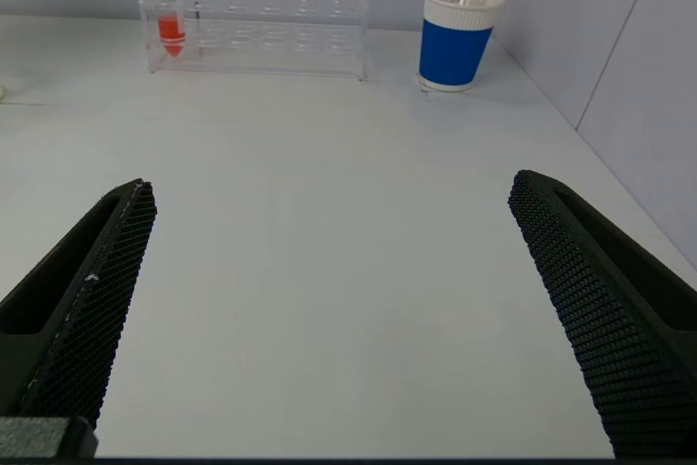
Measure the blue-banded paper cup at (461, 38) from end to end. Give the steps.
True size: about 8.9 cm
Opposite edges: (457, 91), (464, 5)
Size in pixels = sqrt((464 - 457)^2 + (91 - 5)^2) = 86 px
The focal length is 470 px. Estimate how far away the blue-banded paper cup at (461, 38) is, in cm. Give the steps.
Depth = focal length * true size / size in pixels = 470 * 8.9 / 86 = 48.6 cm
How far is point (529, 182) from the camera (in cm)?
11.6
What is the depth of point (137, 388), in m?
0.228
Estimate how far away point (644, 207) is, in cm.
35.6
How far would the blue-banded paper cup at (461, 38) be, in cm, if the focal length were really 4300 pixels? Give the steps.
Depth = focal length * true size / size in pixels = 4300 * 8.9 / 86 = 445.0 cm
